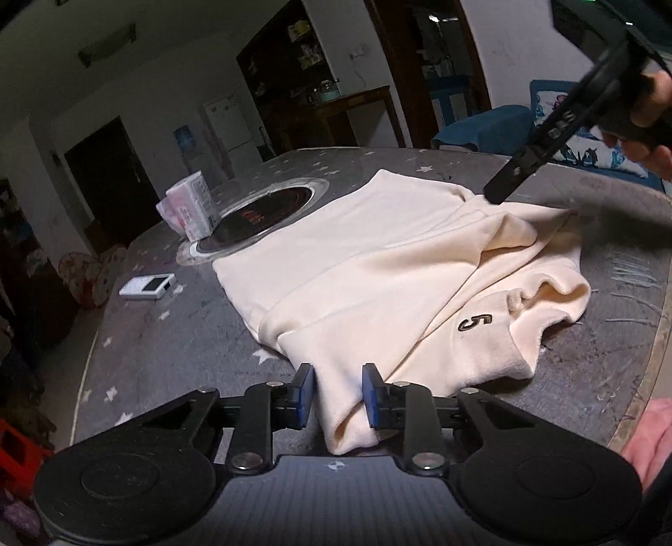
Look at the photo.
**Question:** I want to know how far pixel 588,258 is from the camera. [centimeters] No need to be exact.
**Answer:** Roughly 19 cm.

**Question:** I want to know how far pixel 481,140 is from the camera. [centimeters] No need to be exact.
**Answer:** Roughly 109 cm.

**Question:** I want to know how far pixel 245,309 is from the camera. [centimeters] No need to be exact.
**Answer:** Roughly 27 cm.

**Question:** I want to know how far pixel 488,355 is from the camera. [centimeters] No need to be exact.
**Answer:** Roughly 13 cm.

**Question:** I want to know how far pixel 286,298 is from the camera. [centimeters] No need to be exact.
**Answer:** Roughly 22 cm.

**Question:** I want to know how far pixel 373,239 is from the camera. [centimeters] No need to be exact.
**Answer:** Roughly 31 cm.

